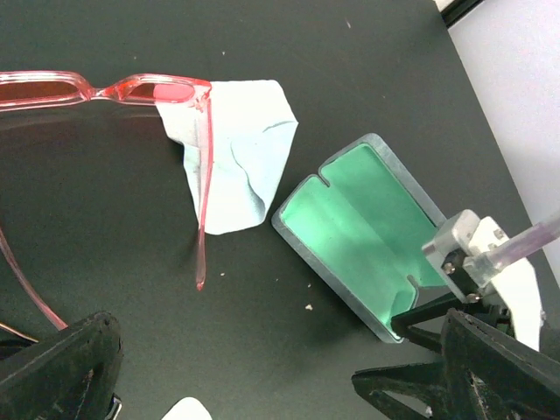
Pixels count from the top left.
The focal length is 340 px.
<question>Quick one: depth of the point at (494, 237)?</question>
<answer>Depth: 18.4 centimetres.</answer>
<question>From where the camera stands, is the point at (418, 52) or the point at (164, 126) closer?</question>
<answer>The closer one is the point at (164, 126).</answer>
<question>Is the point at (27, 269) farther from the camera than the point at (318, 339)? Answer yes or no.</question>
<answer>no</answer>
